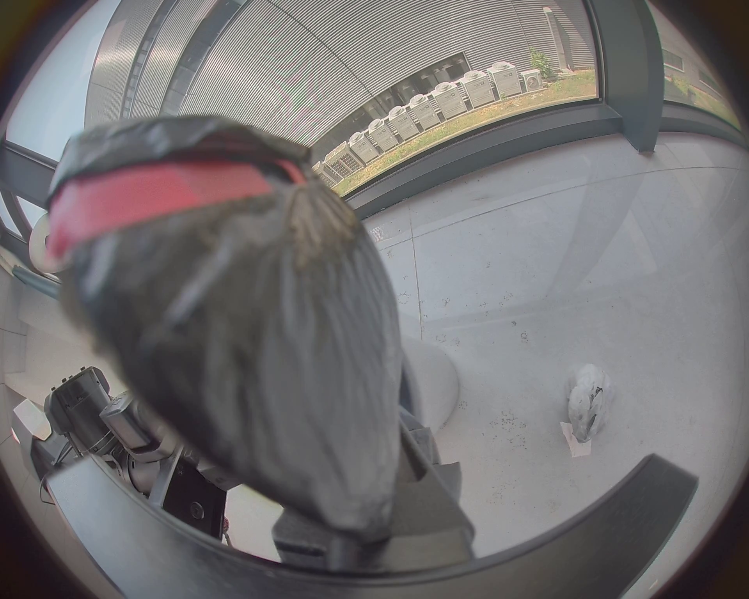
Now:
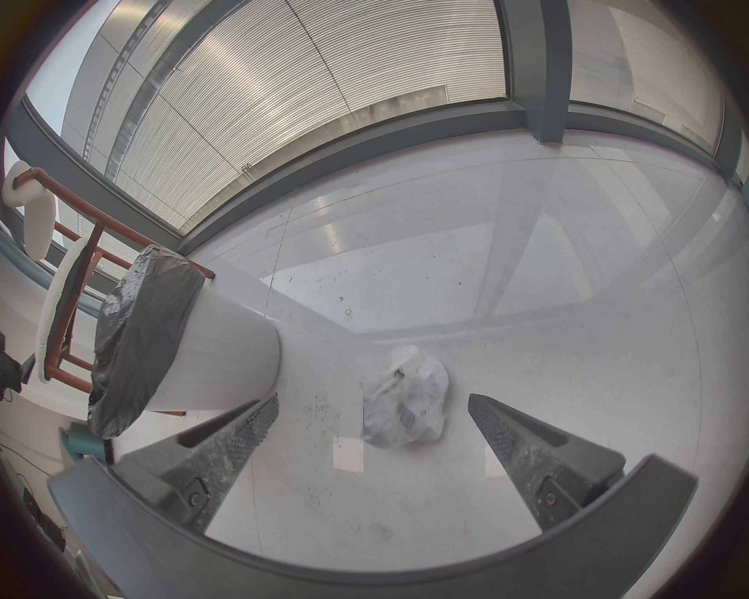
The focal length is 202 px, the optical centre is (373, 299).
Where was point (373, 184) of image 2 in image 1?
[505, 198]
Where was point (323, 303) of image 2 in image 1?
[495, 328]
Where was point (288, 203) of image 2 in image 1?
[402, 216]
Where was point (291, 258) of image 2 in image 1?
[438, 280]
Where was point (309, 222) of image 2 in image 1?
[445, 239]
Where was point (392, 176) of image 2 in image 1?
[523, 189]
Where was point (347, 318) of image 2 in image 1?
[524, 341]
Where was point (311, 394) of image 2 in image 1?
[496, 411]
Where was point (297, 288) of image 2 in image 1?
[457, 312]
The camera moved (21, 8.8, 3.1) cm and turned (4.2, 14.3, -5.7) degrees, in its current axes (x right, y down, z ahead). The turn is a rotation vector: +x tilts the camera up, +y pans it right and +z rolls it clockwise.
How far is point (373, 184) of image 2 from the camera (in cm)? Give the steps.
In image 1: (505, 198)
Lens distortion: too large to triangulate
Depth by eye ≈ 41.6 cm
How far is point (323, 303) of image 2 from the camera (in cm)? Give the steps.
In image 1: (495, 328)
Lens distortion: too large to triangulate
Depth by eye ≈ 33.9 cm
